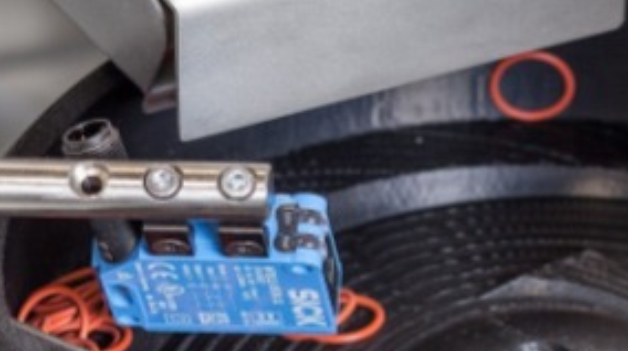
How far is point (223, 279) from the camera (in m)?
0.790
